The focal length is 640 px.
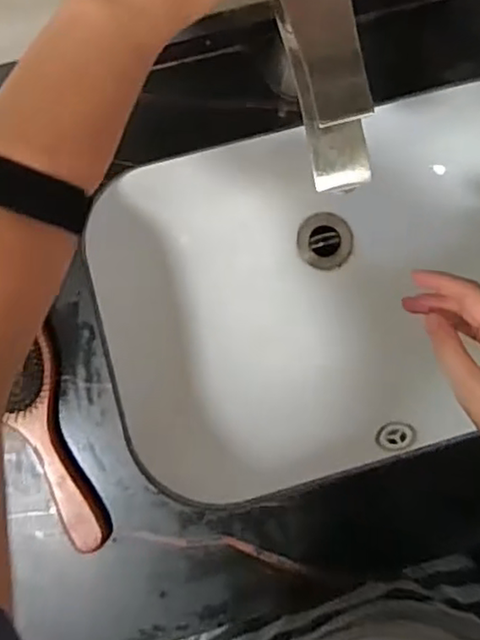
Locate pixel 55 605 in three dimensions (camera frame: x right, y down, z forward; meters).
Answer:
(-0.141, 0.215, 0.577)

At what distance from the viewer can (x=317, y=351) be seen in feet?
2.31

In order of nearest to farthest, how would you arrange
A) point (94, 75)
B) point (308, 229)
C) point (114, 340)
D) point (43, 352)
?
point (94, 75), point (43, 352), point (114, 340), point (308, 229)

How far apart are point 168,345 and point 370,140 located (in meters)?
0.30

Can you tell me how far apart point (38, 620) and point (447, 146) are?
1.797ft

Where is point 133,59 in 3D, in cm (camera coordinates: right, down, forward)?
(-5.7, -13.7, 32.5)

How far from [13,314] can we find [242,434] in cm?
41.9

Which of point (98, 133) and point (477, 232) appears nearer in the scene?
point (98, 133)

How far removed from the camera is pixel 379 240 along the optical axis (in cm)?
68.7

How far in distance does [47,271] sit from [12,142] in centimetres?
6.1

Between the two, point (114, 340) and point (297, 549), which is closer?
point (297, 549)

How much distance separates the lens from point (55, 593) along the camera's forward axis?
576 millimetres

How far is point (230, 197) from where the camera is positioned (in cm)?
66.7

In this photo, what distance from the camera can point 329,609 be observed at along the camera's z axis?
0.65 m

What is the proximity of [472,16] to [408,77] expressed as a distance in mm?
84

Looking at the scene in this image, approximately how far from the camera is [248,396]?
684mm

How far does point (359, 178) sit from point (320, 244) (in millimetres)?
294

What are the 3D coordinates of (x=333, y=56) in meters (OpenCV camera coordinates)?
(0.053, -0.150, 0.344)

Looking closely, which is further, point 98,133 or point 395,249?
point 395,249

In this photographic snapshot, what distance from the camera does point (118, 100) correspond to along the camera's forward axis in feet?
1.06

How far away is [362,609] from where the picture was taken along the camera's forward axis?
638 millimetres

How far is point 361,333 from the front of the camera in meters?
0.70

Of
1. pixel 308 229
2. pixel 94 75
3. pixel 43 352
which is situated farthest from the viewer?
pixel 308 229
